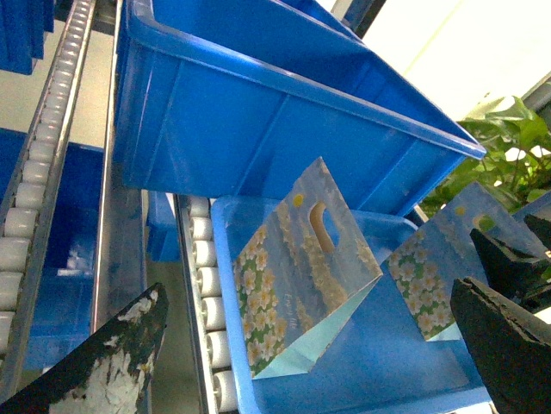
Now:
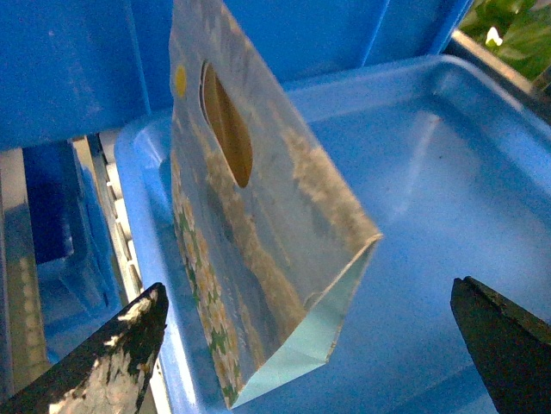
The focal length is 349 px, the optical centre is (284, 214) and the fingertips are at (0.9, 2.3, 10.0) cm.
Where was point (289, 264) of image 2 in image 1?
[345, 282]
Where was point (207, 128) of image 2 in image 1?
[310, 225]
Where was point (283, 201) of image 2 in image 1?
[349, 260]
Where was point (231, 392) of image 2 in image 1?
[261, 364]
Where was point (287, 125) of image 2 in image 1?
[358, 237]
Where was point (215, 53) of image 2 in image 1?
[328, 201]
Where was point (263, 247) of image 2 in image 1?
[331, 276]
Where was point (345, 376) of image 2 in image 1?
[317, 385]
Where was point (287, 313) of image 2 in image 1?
[336, 301]
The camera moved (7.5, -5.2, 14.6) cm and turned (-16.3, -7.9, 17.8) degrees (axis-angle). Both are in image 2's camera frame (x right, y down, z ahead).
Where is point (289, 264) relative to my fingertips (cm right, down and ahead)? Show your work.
Same point in image 1: (345, 282)
Lens distortion: small
With the camera's turn undone = (345, 282) rotated by (16.3, 7.9, -17.8) degrees = (398, 154)
Shift in y = 154 - 264 = -110 px
Pixels from centre = 154 - 214 = -60 px
Depth = (focal length · move down - pixels from centre · move ahead) / shift = (349 · (-5.2) - (-60) · 14.6) / (-110) = (-1814.8 - (-876)) / (-110) = -938.8 / (-110) = 8.5 cm
Right of the camera = (x - centre x) · depth / focal length = (289 - 284) · 8.5 / 349 = 0.1 cm
Down from the camera = (y - centre y) · depth / focal length = (264 - 214) · 8.5 / 349 = 1.2 cm
Offset = (right, down, depth) - fingertips = (0.1, 1.2, 8.5) - (0.9, 2.3, 10.0) = (-0.8, -1.1, -1.5) cm
Is that point where the fingertips would close? maybe
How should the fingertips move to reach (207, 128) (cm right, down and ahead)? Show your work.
Same point in image 1: (310, 225)
Lens distortion: small
With the camera's turn undone = (310, 225) rotated by (16.3, 7.9, -17.8) degrees = (347, 108)
Shift in x = 347 - 207 = 140 px
Pixels from centre = 347 - 284 = 63 px
Depth = (focal length · move right - pixels from centre · move ahead) / shift = (349 · 7.5 - 63 · 14.6) / 140 = (2617.5 - 919.8) / 140 = 1697.7 / 140 = 12.1 cm
Right of the camera = (x - centre x) · depth / focal length = (207 - 284) · 12.1 / 349 = -2.7 cm
Down from the camera = (y - centre y) · depth / focal length = (128 - 214) · 12.1 / 349 = -3.0 cm
Offset = (right, down, depth) - fingertips = (-2.7, -3.0, 12.1) - (0.9, 2.3, 10.0) = (-3.6, -5.3, 2.1) cm
Is that point where the fingertips would close? no
